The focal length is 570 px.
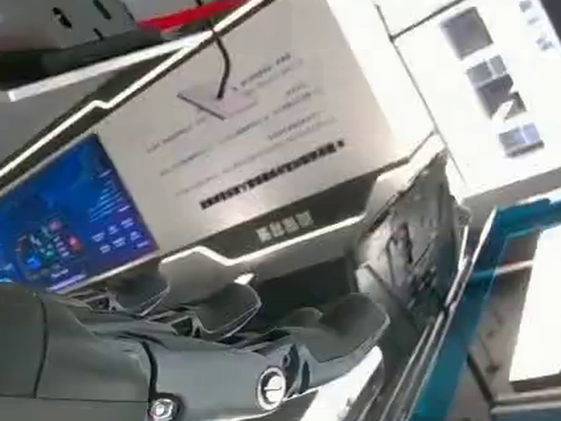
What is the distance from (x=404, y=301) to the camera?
3.06 metres

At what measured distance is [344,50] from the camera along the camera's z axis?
535.8 centimetres

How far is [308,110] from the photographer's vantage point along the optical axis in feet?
18.46

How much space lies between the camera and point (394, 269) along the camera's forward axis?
9.742 feet

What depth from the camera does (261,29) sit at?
5551 millimetres

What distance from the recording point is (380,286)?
2.80 m

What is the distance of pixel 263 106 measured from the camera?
5764 mm
